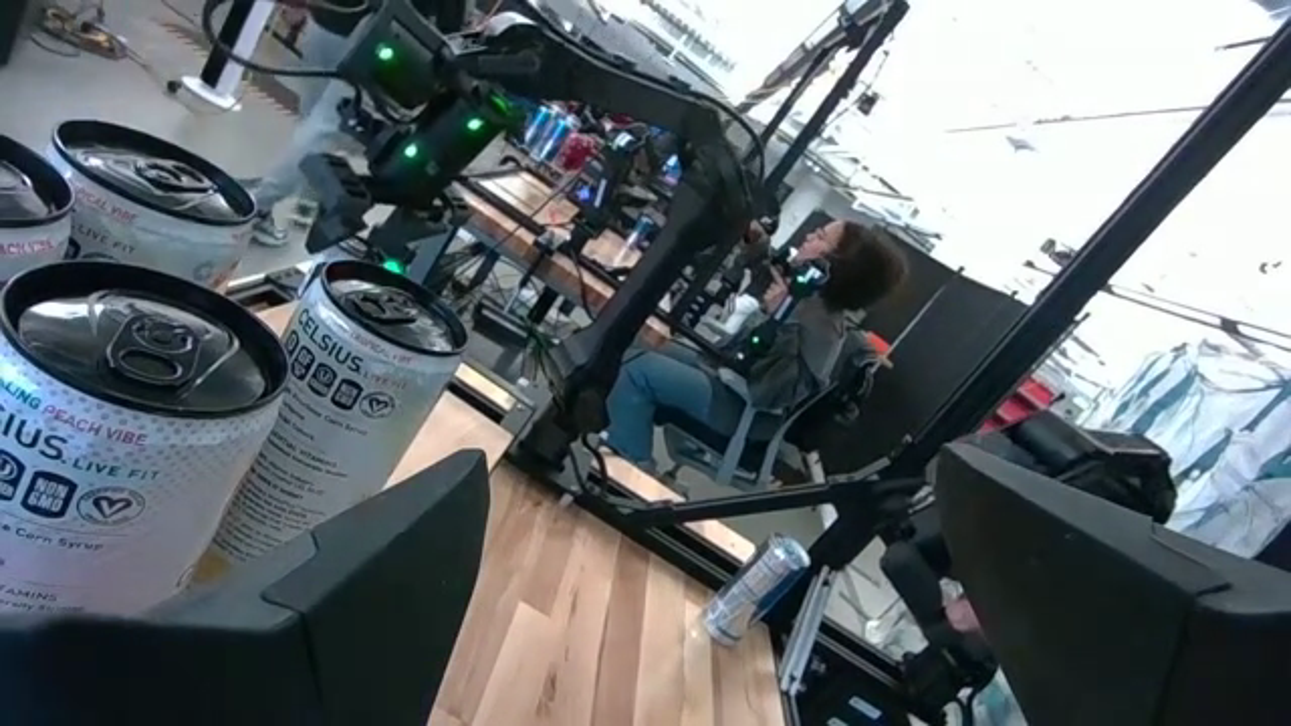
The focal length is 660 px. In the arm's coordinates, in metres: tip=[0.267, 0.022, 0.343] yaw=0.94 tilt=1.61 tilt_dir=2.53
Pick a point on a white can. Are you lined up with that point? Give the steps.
White can: pixel (374, 341)
Where the gripper would land, going straight down: below the image
Error right in the image ≈ -0.078 m
Error up in the image ≈ 0.099 m
Image right, in the arm's axes = (cos(yaw), sin(yaw)) = (cos(0.94), sin(0.94)) = (0.590, 0.808)
Image up, in the arm's axes = (-sin(yaw), cos(yaw)) = (-0.808, 0.590)
Move = error right × image right + error up × image up = -0.078 × (0.590, 0.808) + 0.099 × (-0.808, 0.590) = (-0.126, -0.005) m
Target = tip + move = (0.267, 0.022) + (-0.126, -0.005) = (0.141, 0.017) m
Distance to move = √((-0.126)² + (-0.005)²) = 0.126 m
Lined up (within 0.02 m)? 0.126 ≥ 0.02, so no
